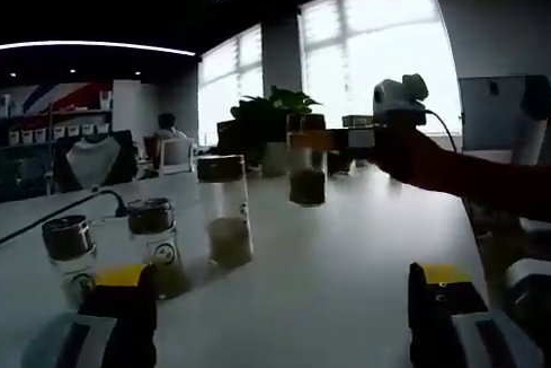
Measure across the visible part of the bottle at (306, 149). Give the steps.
Real size ≈ 11.8 cm
Opposite edges: (306, 114), (306, 206)
Size in the image = 206 − 114 = 92 px
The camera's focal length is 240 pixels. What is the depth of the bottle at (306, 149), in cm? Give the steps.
Depth = focal length × real size / size in the image = 240 × 11.8 / 92 = 30.8 cm
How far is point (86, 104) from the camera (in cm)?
337.2
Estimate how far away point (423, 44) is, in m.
1.821
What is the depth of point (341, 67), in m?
2.412
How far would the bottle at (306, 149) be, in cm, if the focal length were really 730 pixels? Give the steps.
Depth = focal length × real size / size in the image = 730 × 11.8 / 92 = 93.6 cm
